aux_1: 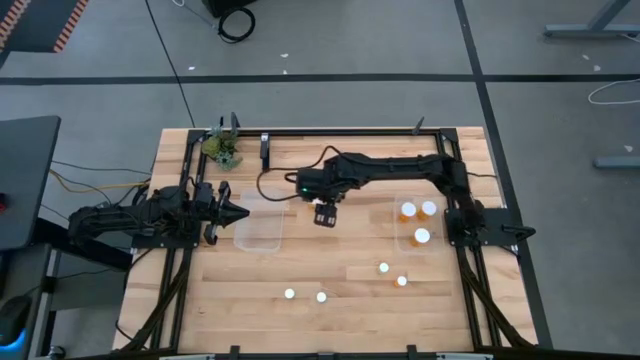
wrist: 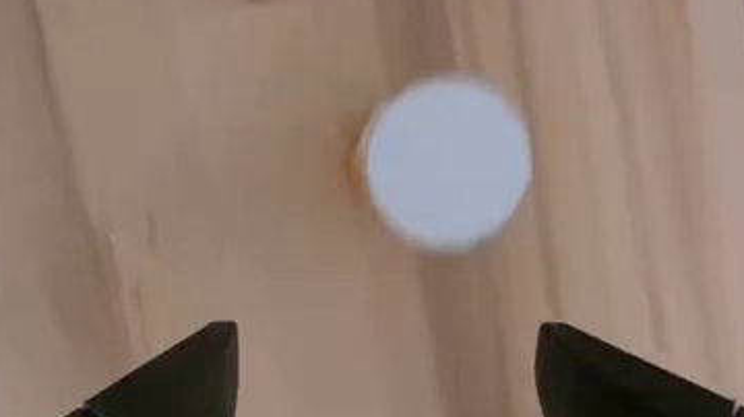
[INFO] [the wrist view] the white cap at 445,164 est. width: 47 mm
